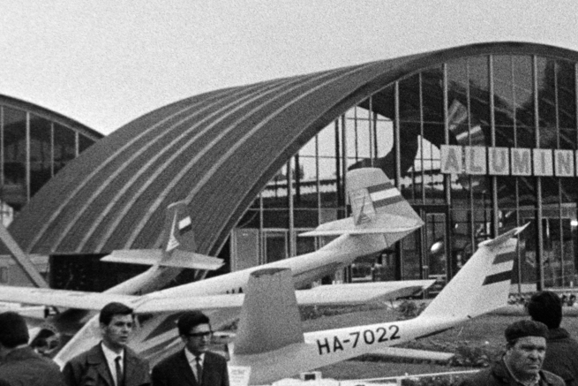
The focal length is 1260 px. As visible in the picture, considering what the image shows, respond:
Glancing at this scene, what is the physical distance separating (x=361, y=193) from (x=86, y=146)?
34199mm

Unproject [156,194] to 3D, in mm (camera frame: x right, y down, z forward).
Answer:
(-4633, 47, 45695)

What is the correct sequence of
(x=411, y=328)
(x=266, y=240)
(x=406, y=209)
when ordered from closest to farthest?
(x=411, y=328) < (x=406, y=209) < (x=266, y=240)

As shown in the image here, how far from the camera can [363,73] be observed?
151 ft

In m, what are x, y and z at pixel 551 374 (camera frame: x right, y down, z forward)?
(1.45, 1.02, 6.94)

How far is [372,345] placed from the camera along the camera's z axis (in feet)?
70.3

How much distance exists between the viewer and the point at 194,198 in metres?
42.9

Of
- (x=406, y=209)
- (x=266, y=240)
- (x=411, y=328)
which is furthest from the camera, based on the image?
(x=266, y=240)

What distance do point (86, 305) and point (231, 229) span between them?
52.8ft

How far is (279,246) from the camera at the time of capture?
4202 cm

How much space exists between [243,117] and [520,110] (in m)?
10.5

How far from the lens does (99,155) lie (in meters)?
56.0

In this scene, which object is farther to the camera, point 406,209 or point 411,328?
point 406,209

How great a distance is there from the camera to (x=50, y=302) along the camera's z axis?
25.9 m

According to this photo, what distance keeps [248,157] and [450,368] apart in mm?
18870

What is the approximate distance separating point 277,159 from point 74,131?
2247 cm

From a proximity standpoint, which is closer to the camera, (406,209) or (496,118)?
(406,209)

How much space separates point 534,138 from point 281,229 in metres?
11.8

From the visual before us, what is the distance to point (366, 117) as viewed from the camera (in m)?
43.9

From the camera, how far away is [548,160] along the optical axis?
48131 millimetres

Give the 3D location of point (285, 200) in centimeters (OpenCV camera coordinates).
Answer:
(-10, 23, 4225)

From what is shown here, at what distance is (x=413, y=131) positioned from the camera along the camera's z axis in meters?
45.1
